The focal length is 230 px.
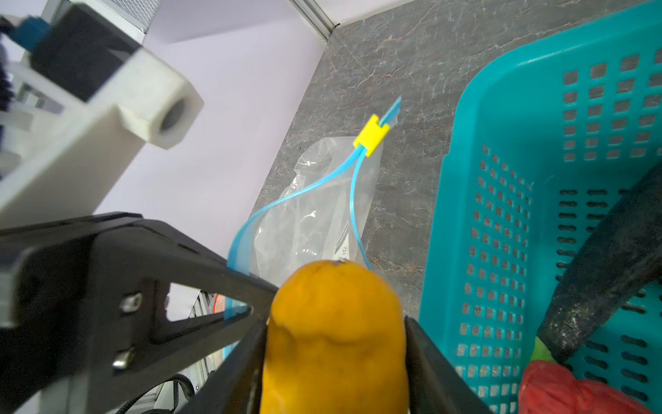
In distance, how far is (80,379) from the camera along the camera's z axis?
0.086 m

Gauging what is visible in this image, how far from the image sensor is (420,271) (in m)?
0.246

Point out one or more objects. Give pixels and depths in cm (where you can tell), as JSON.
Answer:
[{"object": "yellow-orange fruit", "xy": [333, 333], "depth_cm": 7.3}, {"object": "yellow slider", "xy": [371, 140]}]

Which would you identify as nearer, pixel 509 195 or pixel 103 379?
pixel 103 379

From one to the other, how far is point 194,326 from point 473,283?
0.516 feet

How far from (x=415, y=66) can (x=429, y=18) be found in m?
0.080

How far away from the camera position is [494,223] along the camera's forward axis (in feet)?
0.512

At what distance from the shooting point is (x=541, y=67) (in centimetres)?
13.4

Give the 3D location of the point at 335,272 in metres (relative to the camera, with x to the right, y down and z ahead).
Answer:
(0.000, 0.025, 0.084)

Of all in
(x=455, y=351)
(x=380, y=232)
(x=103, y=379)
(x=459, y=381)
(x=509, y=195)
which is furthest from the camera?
(x=380, y=232)

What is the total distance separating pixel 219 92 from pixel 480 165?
551 millimetres

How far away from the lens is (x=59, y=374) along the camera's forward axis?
8.5 cm

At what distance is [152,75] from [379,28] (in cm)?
45.0

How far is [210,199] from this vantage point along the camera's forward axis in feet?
1.877

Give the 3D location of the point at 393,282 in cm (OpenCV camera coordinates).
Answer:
(6.7, 8.8, 26.3)

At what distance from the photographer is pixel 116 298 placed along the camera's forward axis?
0.300ft

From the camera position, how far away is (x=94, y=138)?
0.302 ft
